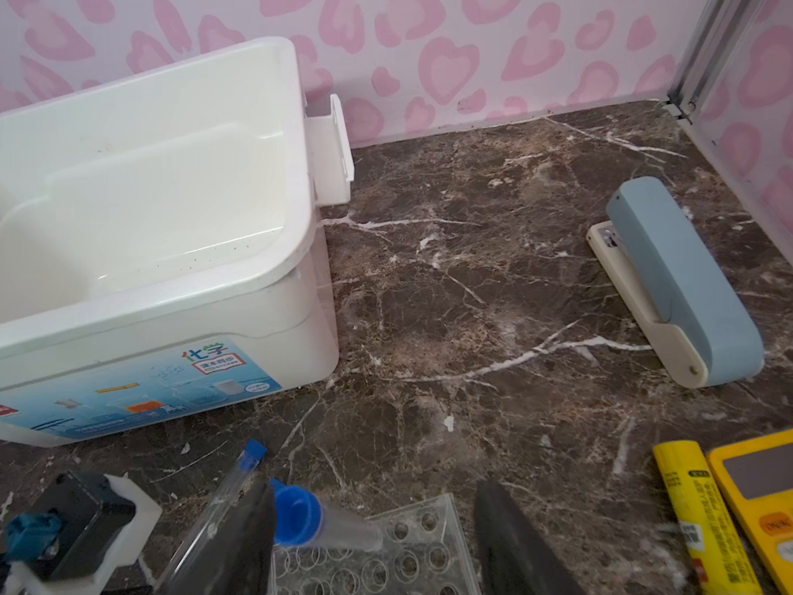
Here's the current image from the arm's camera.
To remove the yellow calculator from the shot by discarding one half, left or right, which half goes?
Right
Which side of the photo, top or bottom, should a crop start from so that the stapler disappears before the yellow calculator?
Top
